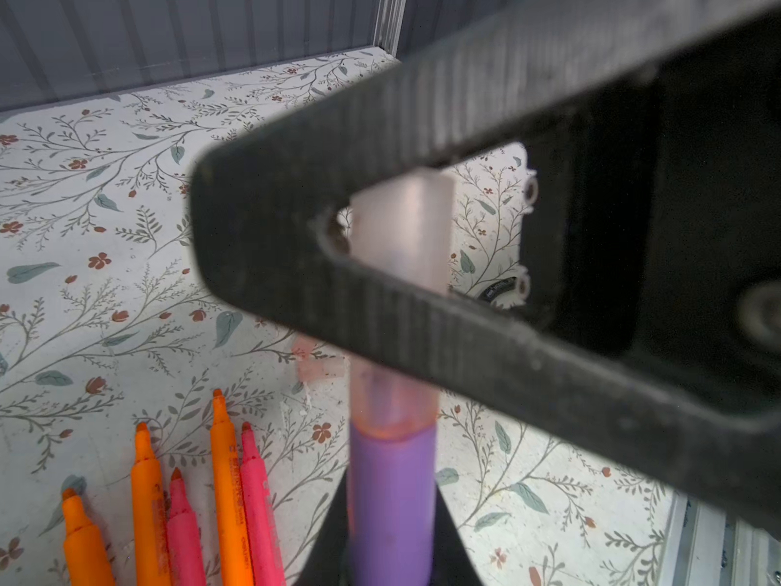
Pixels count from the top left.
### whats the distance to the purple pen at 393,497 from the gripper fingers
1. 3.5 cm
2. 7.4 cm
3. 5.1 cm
3.

